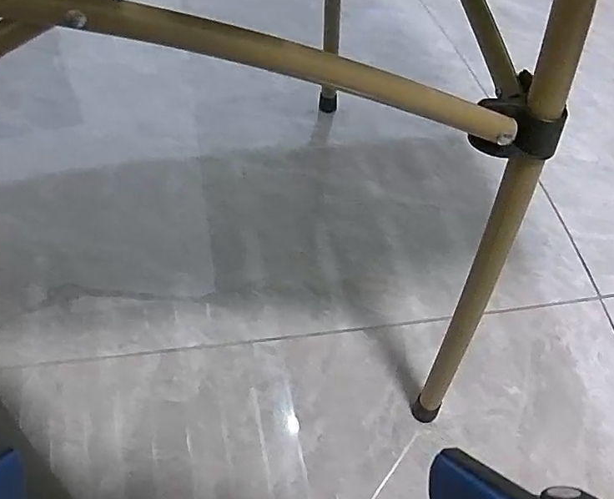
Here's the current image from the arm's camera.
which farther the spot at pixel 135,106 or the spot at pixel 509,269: The spot at pixel 135,106.
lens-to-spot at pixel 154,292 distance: 58.5 cm.
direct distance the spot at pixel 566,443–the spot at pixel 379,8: 74.5 cm.
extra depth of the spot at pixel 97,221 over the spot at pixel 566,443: 13.0 cm.
